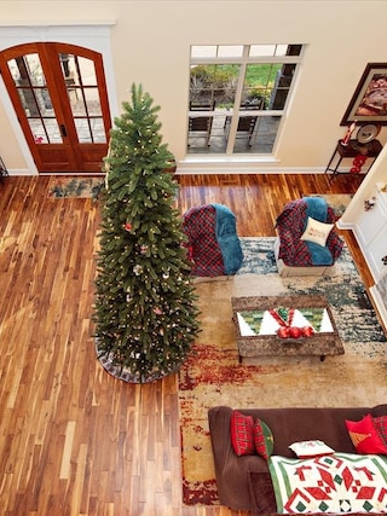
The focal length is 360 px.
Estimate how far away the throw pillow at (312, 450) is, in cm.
318.2
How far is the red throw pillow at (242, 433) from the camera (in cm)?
319.7
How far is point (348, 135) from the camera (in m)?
5.441
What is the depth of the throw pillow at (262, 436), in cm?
320.7
